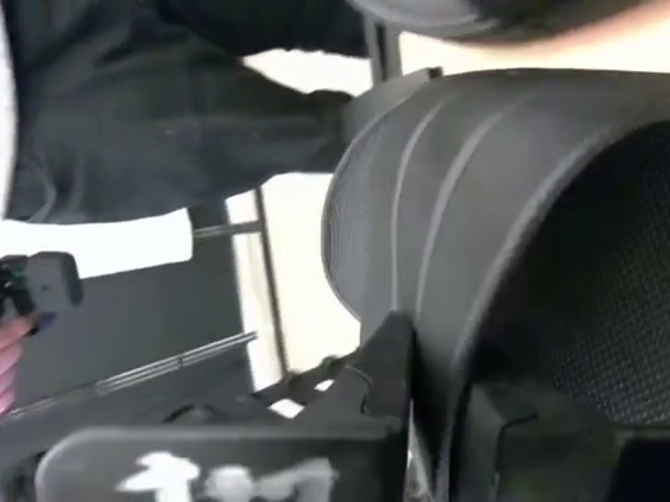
- Q: distance between the ribbed strap located at (582, 237) and pixel (211, 391)?
- 81.2 in
- What depth does the camera see pixel (482, 368) at?
- 2.8 in
- How far apart are pixel (656, 371) and pixel (584, 354) in real space, point to point?
- 0.8 in
